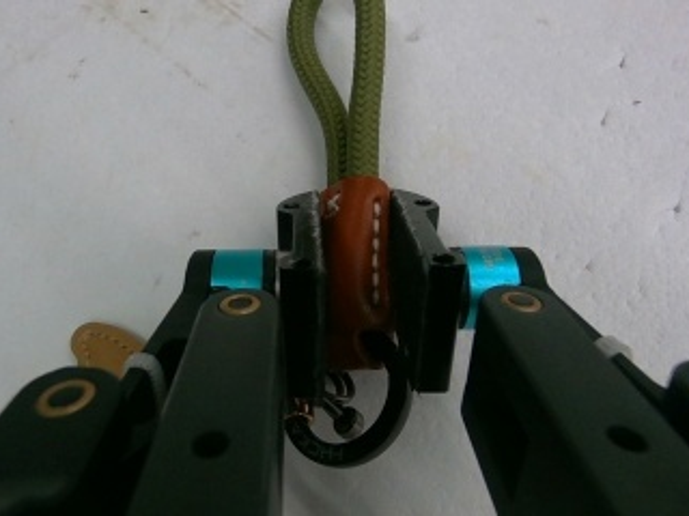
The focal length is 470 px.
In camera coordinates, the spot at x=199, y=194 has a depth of 0.12 metres.
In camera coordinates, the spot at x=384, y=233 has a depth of 0.09 metres.
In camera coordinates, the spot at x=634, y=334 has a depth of 0.11 metres.
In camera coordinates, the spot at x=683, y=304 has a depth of 0.11 metres.
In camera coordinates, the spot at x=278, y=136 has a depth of 0.12 metres.
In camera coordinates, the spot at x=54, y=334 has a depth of 0.11 metres.
